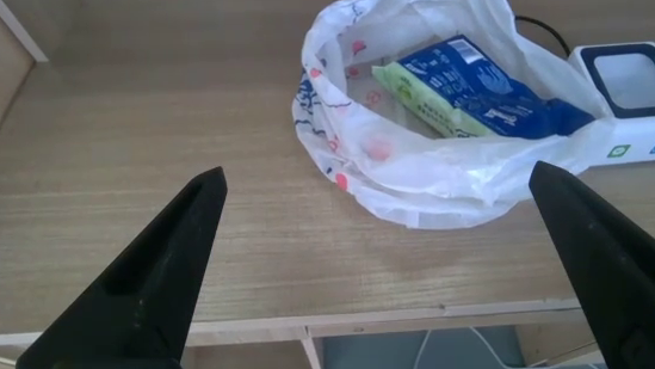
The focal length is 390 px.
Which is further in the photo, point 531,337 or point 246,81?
point 531,337

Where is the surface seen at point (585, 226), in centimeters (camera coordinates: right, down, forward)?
(6.2, 1.0, 9.3)

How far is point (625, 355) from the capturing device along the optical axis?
78mm

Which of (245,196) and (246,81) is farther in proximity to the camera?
(246,81)

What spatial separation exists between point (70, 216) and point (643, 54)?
584 millimetres

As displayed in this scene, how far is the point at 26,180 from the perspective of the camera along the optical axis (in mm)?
389

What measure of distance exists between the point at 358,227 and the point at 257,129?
156 mm

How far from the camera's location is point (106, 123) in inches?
16.89

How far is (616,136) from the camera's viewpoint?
364 mm

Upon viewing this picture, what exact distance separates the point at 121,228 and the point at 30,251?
76 mm

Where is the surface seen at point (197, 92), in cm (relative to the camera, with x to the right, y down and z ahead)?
(-14.7, -10.4, 45.5)

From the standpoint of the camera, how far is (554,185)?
0.11 m

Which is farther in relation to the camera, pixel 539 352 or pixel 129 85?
pixel 539 352

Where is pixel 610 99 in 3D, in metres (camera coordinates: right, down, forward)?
(0.271, -0.081, 0.372)

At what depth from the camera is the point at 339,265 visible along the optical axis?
0.34 m

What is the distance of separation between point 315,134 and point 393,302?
17.5cm

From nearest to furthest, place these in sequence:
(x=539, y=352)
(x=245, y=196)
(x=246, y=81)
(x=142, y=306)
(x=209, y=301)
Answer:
1. (x=142, y=306)
2. (x=209, y=301)
3. (x=245, y=196)
4. (x=246, y=81)
5. (x=539, y=352)

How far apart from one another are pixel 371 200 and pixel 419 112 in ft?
0.41

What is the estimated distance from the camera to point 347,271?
13.27 inches

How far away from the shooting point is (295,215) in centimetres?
36.7

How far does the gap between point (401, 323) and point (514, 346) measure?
2.602 ft

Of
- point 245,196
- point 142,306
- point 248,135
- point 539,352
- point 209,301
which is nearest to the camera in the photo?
point 142,306

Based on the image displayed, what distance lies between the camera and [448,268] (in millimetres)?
339
